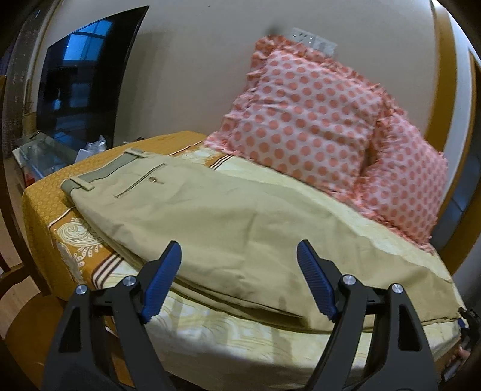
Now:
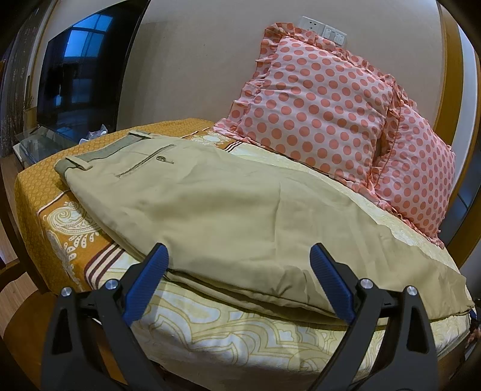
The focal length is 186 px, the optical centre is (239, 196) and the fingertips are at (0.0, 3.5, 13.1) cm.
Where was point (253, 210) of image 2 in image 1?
[229, 225]
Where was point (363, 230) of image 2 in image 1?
[340, 241]
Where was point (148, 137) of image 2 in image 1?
[142, 156]
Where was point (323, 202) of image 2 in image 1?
[300, 214]
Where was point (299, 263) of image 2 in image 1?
[267, 271]
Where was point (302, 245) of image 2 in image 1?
[272, 256]
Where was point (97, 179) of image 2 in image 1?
[98, 199]
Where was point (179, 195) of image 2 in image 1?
[167, 213]
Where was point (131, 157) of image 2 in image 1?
[127, 178]
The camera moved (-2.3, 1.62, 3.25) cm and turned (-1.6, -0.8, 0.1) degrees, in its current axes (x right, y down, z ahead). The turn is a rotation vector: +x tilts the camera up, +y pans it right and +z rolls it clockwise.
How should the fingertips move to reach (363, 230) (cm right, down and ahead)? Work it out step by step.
Same point in image 1: (340, 241)
Lens distortion: too large to triangulate
Depth by eye ≈ 25.3 cm
Right of the camera ≈ 20.4 cm
Down from the camera ≈ 5.6 cm
From the fingertips = (right, down, depth) − fingertips = (20.4, 5.6, 25.3) − (0.0, 3.5, 13.1) = (20.4, 2.1, 12.2) cm
Between the fingers? no
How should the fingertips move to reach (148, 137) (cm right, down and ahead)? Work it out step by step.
Same point in image 1: (142, 156)
Lens distortion: too large to triangulate
Depth by eye ≈ 27.2 cm
Right of the camera ≈ -15.3 cm
Down from the camera ≈ -9.9 cm
From the fingertips = (right, down, depth) − fingertips = (-15.3, -9.9, 27.2) − (0.0, 3.5, 13.1) = (-15.3, -13.4, 14.1) cm
Between the fingers? no
